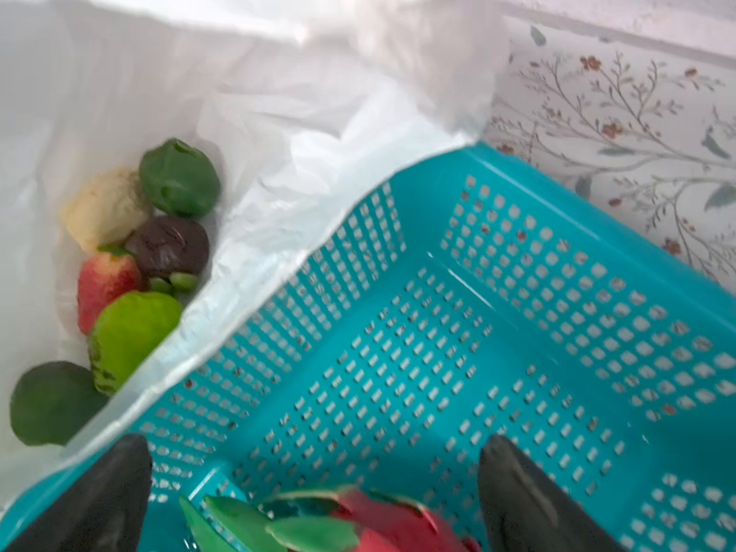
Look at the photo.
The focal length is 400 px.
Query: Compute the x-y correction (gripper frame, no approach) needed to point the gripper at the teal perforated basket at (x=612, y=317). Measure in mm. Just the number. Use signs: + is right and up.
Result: 171, -55
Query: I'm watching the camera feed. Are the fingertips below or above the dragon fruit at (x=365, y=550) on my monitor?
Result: above
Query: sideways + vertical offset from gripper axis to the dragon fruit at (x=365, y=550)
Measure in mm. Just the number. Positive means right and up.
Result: 24, -121
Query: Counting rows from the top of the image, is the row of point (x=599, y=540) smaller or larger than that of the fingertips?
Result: larger
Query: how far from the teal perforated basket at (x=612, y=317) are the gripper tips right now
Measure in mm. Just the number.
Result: 220
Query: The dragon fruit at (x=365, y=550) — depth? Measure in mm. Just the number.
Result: 188
